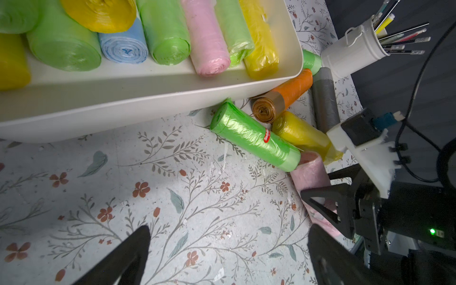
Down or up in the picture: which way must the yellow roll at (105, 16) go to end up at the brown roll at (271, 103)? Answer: down
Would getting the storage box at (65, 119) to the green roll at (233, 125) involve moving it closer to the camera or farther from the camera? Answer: farther
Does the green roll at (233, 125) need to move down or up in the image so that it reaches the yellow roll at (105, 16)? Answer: up
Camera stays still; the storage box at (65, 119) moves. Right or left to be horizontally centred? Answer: right
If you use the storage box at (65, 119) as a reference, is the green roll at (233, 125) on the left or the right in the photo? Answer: right
